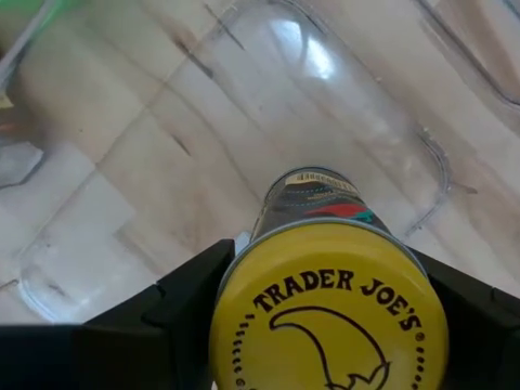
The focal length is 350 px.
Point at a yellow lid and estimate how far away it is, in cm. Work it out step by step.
Pixel: (328, 321)
Endpoints: (218, 306), (440, 306)
Size in pixels = 440 - 218 = 222 px
True size ~ 4.3 cm
Distance from the camera = focal length * true size / size in pixels = 350 * 4.3 / 222 = 6.8 cm
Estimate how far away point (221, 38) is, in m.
0.172
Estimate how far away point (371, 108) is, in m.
0.175
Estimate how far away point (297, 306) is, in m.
0.067
